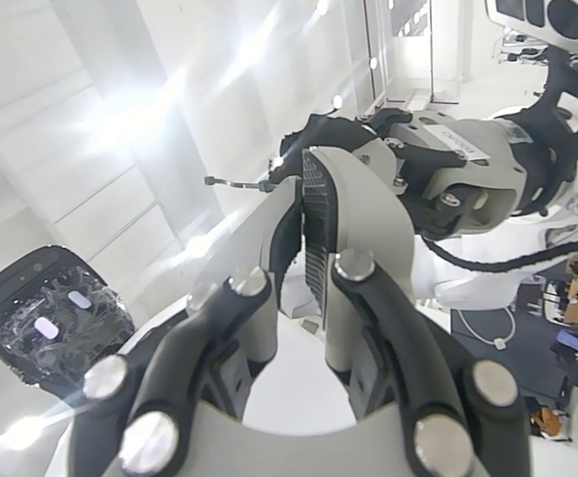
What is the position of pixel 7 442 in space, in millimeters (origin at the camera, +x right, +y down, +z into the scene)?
(-2331, 1623, 3686)

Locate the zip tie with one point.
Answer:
[232, 184]

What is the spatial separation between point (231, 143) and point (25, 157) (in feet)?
8.04

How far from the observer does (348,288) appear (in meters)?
0.09

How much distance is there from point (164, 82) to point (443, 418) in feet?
12.58

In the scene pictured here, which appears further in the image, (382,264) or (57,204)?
(57,204)

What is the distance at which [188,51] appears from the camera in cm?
371.6

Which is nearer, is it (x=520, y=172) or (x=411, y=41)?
(x=520, y=172)

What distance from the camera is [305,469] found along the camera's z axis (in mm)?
69

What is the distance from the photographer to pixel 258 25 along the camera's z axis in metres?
4.50

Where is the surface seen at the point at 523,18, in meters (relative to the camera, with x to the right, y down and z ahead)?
(0.113, -0.106, 0.166)

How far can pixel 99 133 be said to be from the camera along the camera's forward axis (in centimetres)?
317.9

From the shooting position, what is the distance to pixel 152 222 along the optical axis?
4.13m

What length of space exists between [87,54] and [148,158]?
107.3 centimetres

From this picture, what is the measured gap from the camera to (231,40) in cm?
422.6

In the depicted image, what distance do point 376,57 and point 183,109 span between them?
4.68 m

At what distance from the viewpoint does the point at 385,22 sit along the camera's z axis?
6.50 meters

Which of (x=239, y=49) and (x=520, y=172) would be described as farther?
(x=239, y=49)
